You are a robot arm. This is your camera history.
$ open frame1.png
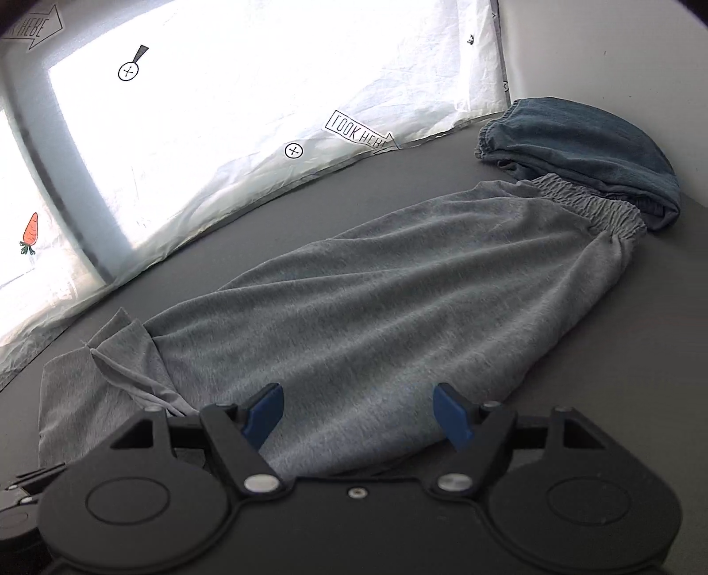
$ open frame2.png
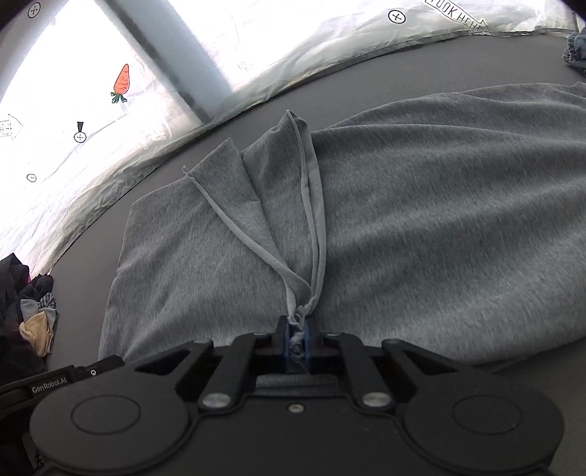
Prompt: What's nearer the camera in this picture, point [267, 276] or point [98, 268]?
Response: point [267, 276]

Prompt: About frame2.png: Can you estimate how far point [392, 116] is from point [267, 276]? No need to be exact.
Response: 7 inches

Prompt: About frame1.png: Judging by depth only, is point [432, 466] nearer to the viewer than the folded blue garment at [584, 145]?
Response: yes

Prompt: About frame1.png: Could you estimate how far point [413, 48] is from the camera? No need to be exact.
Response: 18 inches

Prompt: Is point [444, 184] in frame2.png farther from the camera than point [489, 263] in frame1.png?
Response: no

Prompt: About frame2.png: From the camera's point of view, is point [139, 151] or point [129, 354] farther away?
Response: point [139, 151]

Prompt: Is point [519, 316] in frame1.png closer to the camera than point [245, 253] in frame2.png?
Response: no

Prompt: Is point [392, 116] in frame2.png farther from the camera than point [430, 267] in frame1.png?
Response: no

